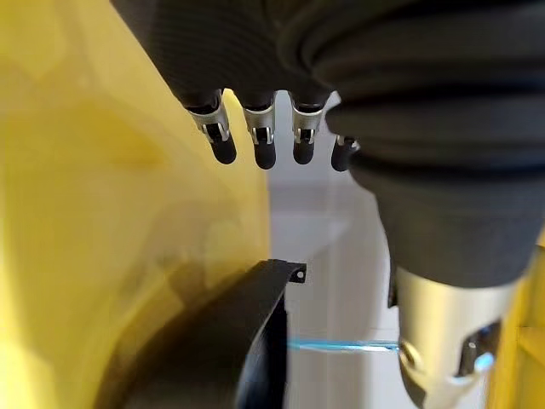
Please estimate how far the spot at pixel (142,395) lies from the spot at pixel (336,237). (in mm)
Approx. 450 mm

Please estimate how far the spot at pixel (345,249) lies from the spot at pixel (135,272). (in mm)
Approx. 441 mm

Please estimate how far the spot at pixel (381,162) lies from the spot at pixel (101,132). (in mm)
Approx. 141 mm

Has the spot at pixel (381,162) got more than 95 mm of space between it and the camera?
No

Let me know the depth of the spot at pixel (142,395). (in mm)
Approx. 126 mm

